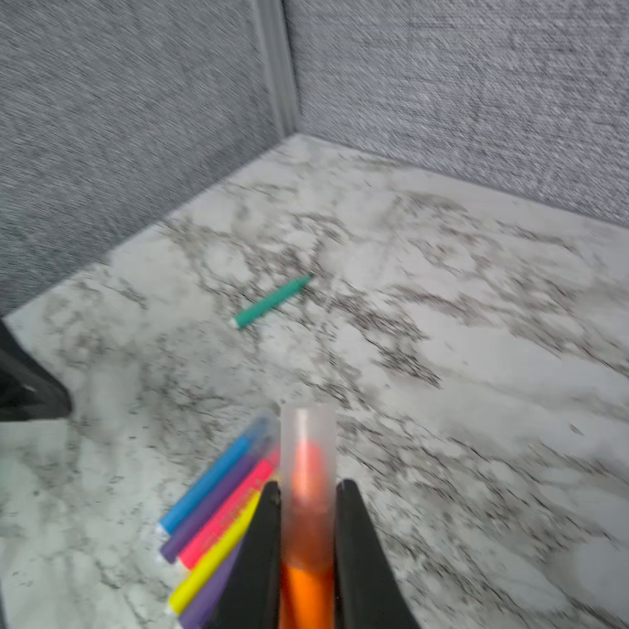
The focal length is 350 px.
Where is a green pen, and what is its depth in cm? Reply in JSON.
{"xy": [274, 300], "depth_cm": 44.4}
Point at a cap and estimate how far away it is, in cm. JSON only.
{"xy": [307, 446], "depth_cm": 8.8}
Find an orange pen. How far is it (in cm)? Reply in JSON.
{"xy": [305, 594], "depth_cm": 7.7}
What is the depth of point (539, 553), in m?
0.25
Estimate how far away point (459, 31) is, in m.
0.50
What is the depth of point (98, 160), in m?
0.60
